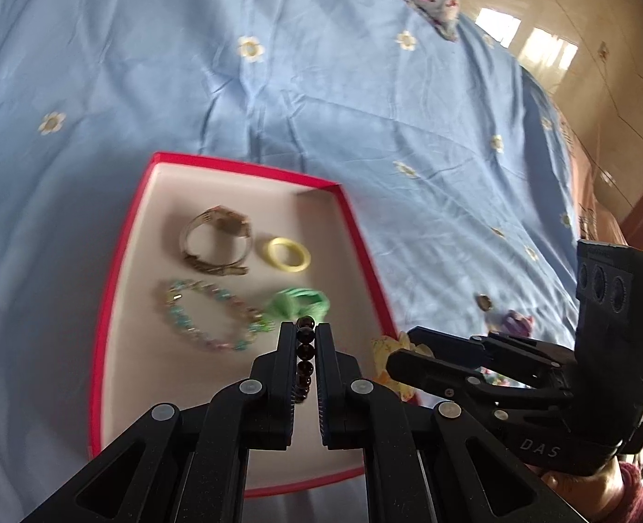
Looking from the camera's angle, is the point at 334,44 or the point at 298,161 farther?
the point at 334,44

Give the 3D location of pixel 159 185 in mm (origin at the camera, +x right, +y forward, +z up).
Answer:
(-159, 242, 75)

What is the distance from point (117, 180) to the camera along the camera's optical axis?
0.245 meters

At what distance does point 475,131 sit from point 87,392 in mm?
767

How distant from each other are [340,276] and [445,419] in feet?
0.672

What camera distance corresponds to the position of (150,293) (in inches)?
7.15

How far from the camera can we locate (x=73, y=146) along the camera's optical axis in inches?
9.47

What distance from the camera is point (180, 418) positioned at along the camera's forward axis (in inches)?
2.51

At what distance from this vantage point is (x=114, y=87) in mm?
277

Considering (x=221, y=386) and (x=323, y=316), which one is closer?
(x=221, y=386)

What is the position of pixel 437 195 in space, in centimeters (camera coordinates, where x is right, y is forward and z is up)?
(19.3, 43.9, 10.8)

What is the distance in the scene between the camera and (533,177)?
24.46 inches

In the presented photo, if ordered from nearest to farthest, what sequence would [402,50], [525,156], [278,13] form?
[278,13], [402,50], [525,156]

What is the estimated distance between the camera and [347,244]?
291mm

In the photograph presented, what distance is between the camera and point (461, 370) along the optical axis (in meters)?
0.124

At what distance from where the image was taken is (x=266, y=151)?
362 mm

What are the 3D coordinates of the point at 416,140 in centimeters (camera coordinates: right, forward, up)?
(18.7, 49.5, 23.1)

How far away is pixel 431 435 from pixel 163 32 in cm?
50.5

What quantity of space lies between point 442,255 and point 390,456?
337 millimetres

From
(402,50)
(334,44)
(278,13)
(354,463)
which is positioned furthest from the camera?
(402,50)

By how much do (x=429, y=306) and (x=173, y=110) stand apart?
16.42 inches

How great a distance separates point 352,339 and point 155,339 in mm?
151

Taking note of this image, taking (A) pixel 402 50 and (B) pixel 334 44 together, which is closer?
(B) pixel 334 44
